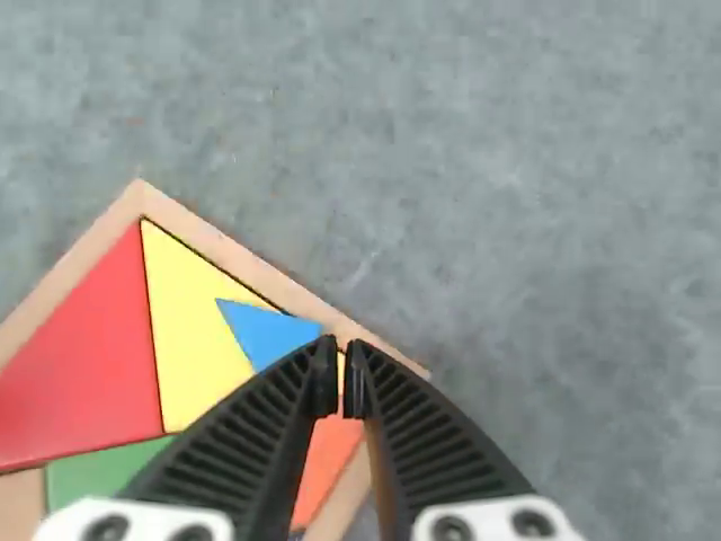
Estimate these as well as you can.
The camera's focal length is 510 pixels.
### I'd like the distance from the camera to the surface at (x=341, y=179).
I'd say 19.4 centimetres.

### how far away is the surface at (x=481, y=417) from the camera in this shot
Somewhere near 18.0 centimetres.

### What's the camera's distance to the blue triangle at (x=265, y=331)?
Estimated at 16.9 centimetres.

